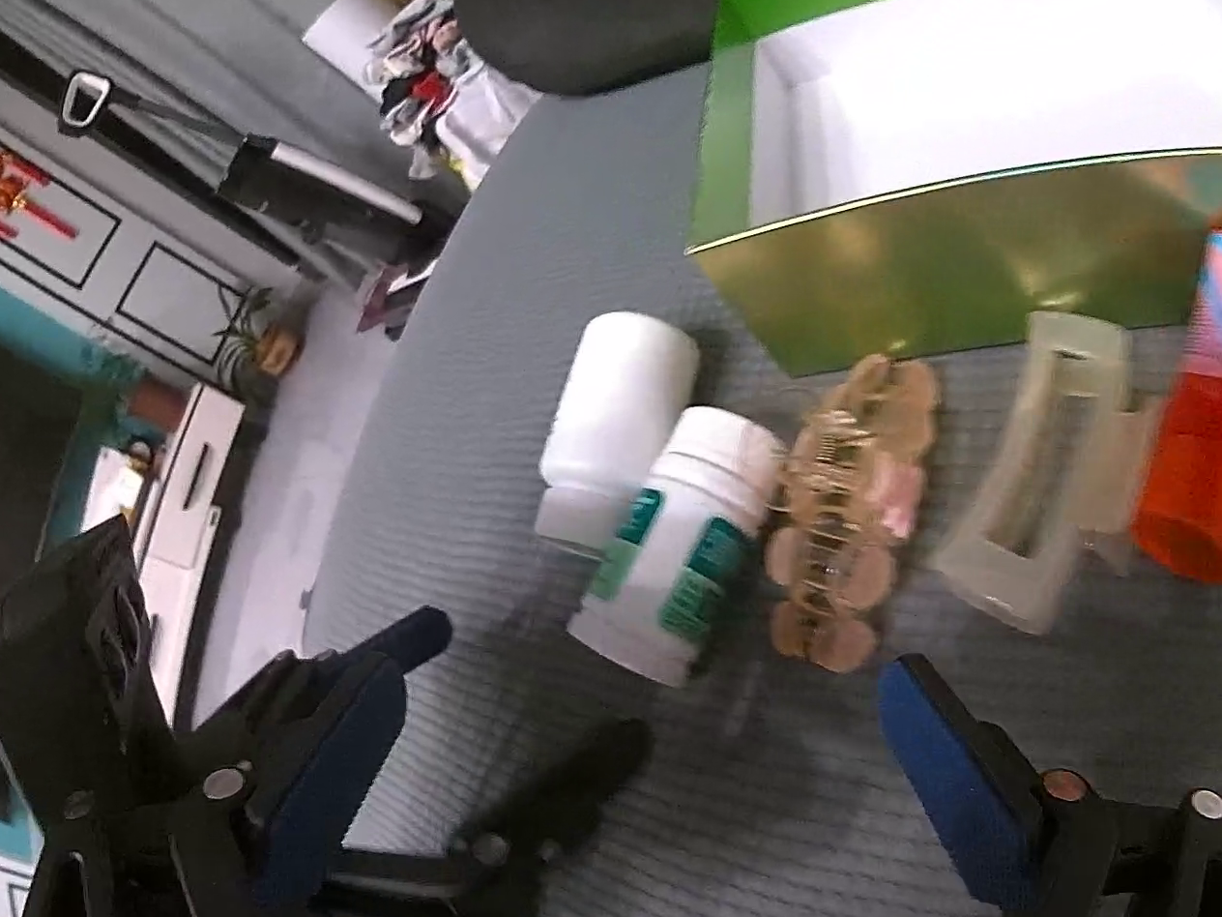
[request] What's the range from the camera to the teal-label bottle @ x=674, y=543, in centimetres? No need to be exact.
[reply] 16
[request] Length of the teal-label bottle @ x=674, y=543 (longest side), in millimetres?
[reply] 78
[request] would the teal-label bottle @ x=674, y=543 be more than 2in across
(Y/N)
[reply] N
